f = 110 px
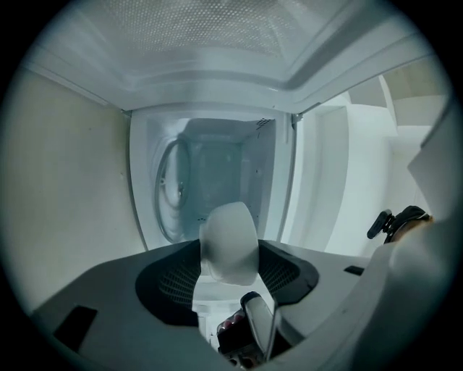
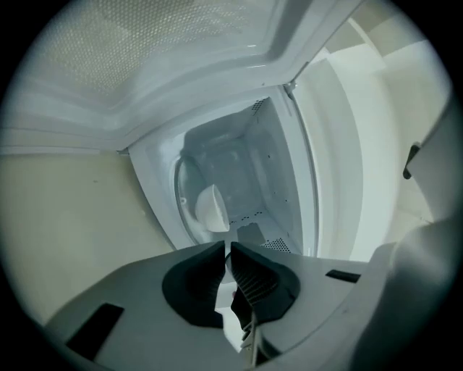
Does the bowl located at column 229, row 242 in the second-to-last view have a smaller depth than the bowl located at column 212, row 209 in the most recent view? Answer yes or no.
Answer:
Yes
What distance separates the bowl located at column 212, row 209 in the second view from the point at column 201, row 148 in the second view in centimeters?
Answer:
23.2
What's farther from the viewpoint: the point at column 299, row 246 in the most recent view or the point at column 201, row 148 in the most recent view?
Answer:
point at column 201, row 148 in the most recent view
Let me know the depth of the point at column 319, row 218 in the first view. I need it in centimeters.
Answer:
50.3
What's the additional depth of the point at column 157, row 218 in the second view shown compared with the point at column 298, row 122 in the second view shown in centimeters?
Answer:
2.5
